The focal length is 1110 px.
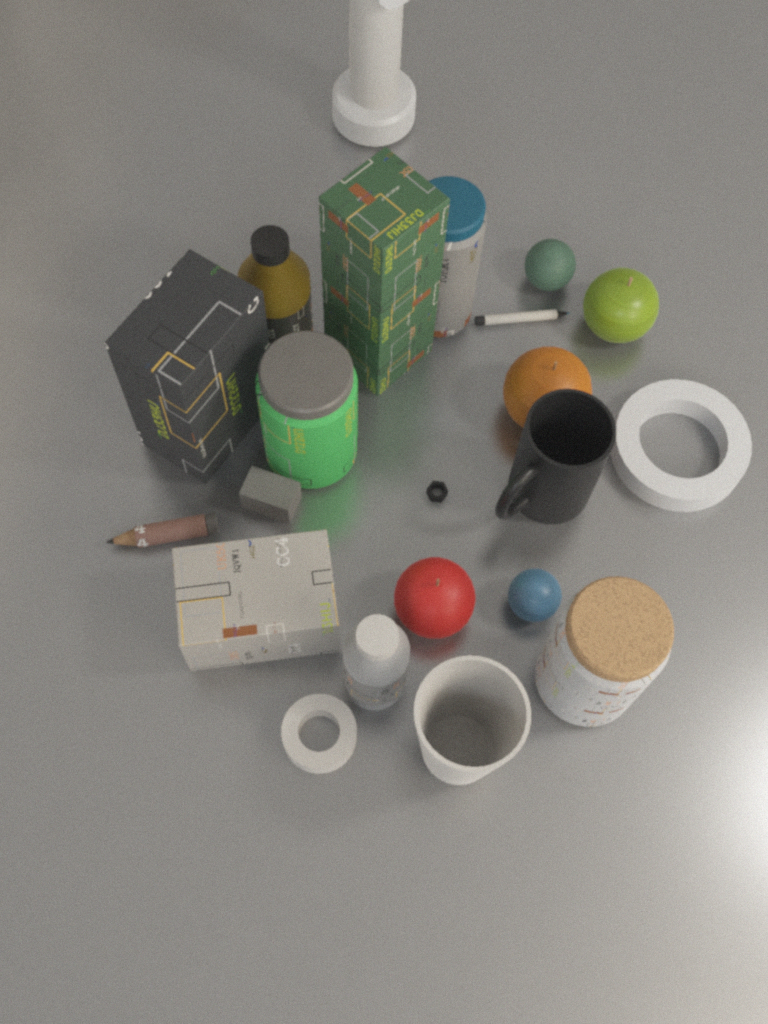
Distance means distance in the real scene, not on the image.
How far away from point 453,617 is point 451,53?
63.1cm

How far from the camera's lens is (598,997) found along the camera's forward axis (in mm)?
789

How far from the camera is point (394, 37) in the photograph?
3.285ft

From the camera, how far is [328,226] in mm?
833

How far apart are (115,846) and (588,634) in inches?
14.99

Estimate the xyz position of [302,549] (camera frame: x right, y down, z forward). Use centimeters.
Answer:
(-6.2, 2.9, 84.9)

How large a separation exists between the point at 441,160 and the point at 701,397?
13.93 inches

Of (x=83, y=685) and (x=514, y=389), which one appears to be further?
(x=514, y=389)

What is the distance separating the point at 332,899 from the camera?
0.811 meters

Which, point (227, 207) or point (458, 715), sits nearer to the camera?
point (458, 715)

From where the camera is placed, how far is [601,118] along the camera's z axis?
112.1 cm

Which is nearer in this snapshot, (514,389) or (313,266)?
(514,389)

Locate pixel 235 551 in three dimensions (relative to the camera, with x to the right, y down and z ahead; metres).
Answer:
(-0.113, 0.030, 0.846)

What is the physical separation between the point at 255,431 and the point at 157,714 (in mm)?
257

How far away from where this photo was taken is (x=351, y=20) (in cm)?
99.3

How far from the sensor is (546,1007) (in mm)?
785

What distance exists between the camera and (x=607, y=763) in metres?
0.856
